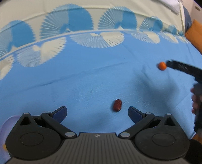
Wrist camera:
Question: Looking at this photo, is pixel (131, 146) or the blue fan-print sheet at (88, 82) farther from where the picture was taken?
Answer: The blue fan-print sheet at (88, 82), it's more distant.

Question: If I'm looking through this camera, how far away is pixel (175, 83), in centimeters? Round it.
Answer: I'd estimate 28 centimeters.

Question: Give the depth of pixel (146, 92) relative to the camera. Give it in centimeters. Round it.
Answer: Depth: 26 centimeters.

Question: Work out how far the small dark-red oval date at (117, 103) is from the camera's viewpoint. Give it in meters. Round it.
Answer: The depth is 0.22 meters.

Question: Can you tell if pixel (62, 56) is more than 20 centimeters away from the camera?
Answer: Yes

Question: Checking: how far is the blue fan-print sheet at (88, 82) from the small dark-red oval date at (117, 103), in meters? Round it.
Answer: Just about 0.11 meters.

